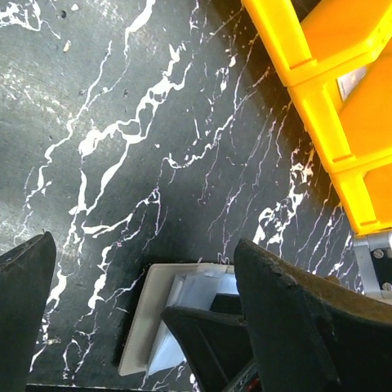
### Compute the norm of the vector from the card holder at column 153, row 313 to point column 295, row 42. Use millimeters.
about 252 millimetres

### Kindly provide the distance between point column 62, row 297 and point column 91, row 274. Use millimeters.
about 27 millimetres

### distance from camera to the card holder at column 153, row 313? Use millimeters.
about 306 millimetres

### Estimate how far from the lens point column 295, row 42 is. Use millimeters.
about 292 millimetres

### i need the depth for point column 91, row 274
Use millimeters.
about 265 millimetres

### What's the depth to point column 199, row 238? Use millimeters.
about 332 millimetres

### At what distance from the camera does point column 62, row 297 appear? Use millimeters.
about 253 millimetres

